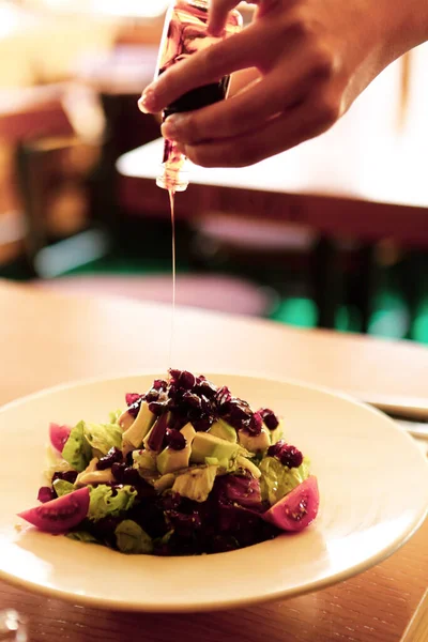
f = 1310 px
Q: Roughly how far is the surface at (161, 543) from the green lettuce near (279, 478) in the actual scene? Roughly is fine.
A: 92 mm.
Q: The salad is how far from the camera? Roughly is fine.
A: 771 mm.
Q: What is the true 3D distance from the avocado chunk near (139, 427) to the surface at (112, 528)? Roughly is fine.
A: 74 mm.
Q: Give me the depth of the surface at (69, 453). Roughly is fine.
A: 823 mm.
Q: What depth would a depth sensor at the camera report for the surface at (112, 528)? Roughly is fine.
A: 749 mm.
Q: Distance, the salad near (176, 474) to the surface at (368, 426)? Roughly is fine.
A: 157 mm.
